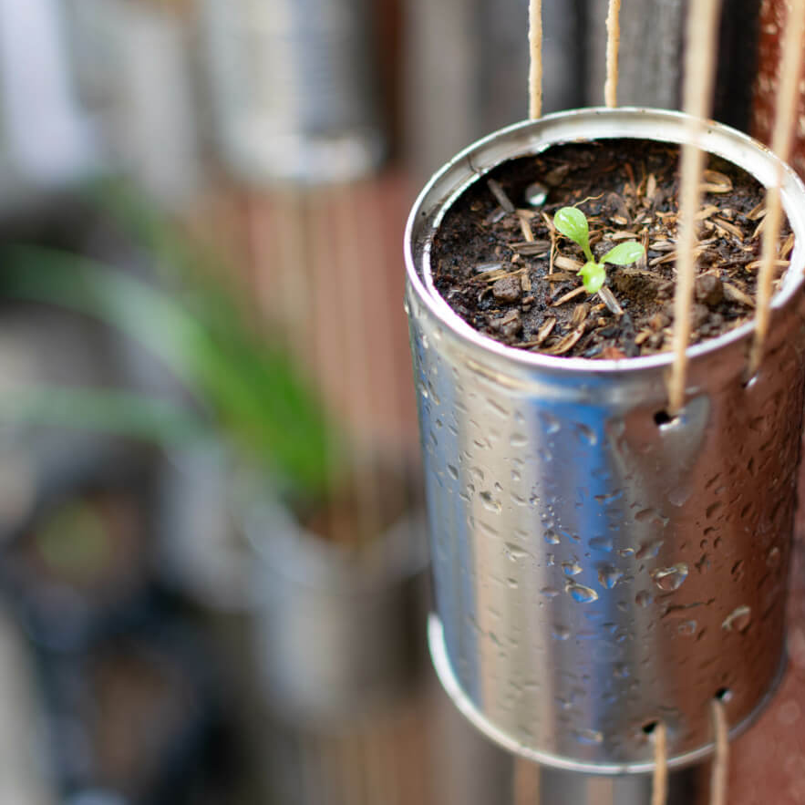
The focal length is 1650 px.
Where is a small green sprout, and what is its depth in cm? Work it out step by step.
Pixel: (581, 237)
Opposite edges: (555, 212), (628, 264)
Apparent size = sqrt((628 - 555)^2 + (264 - 212)^2) = 90 px
Actual size ≈ 1.7 cm
Distance = focal length * actual size / apparent size = 1650 * 1.7 / 90 = 31.2 cm
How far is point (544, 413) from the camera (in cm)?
28.7
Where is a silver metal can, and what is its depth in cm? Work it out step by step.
Pixel: (605, 500)
Opposite edges: (601, 113), (610, 769)
Apparent size = sqrt((610 - 601)^2 + (769 - 113)^2) = 656 px
Actual size ≈ 12.3 cm
Distance = focal length * actual size / apparent size = 1650 * 12.3 / 656 = 30.9 cm
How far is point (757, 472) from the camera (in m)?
0.304
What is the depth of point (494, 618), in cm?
32.6
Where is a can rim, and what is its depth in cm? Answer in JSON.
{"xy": [583, 133], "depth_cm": 32.8}
